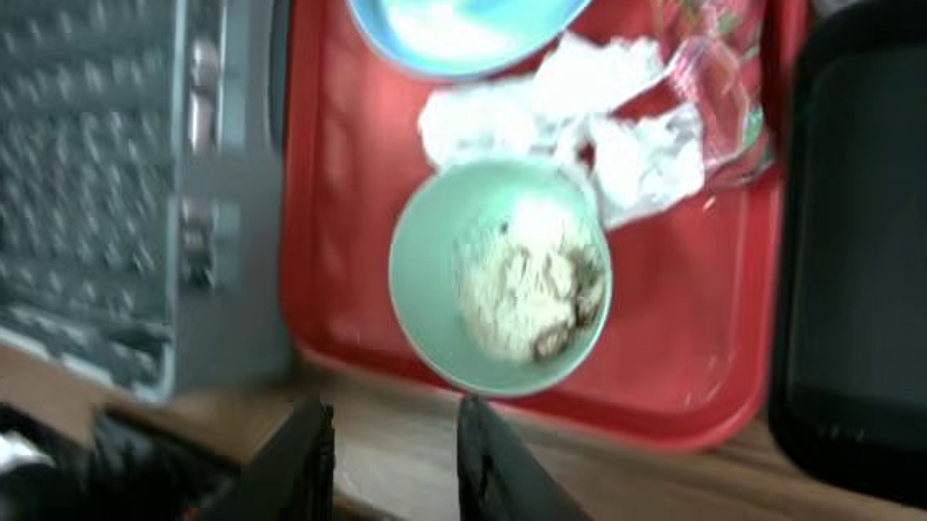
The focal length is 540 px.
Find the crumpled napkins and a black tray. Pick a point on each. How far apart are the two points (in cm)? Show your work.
Crumpled napkins: at (564, 101), depth ≈ 27.9 cm
Black tray: at (861, 258), depth ≈ 23.0 cm
Gap in the image plane ≈ 13.9 cm
Depth gap = 27.9 − 23.0 = 4.9 cm
Distance = √(gap in the image plane² + depth gap²) = √(13.9² + 4.9²) = 14.7 cm
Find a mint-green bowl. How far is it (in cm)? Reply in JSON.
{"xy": [498, 284], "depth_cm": 30.3}
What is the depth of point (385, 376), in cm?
34.1
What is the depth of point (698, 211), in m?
0.263
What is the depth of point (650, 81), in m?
0.264
